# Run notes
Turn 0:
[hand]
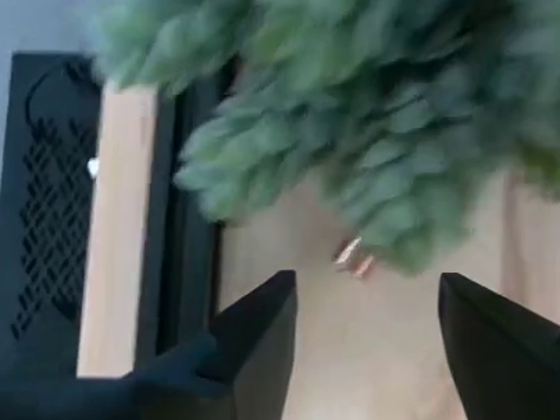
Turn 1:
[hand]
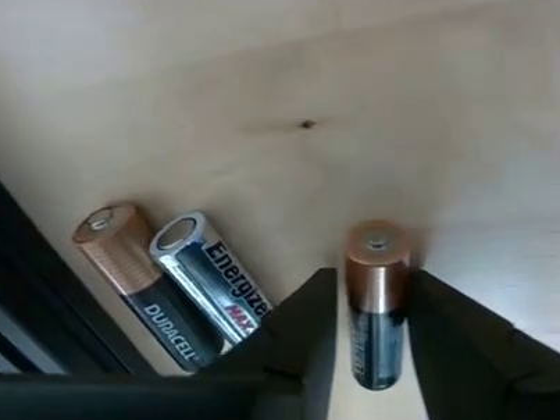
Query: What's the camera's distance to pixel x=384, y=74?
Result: 75 mm.
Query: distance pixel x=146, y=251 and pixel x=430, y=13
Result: 73 mm.
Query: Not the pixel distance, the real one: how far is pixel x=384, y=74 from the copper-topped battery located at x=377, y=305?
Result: 48 mm.
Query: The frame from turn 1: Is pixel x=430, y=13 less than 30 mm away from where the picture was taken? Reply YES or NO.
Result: NO.
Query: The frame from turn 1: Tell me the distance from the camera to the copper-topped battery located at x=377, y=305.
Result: 94 mm.
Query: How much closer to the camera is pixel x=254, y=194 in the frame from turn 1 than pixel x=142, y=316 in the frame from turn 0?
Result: 40 mm.
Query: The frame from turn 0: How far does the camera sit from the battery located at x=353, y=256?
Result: 149 mm.
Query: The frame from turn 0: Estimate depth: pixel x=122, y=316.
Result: 139 mm.
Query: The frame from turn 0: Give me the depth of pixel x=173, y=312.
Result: 137 mm.
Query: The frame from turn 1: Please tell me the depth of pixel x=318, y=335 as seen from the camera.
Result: 71 mm.
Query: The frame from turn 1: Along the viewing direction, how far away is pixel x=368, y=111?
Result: 80 mm.
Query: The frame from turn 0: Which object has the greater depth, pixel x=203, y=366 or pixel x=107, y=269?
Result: Pixel x=107, y=269.
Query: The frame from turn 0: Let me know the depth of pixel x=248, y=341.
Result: 70 mm.
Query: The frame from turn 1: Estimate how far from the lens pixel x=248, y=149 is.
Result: 89 mm.
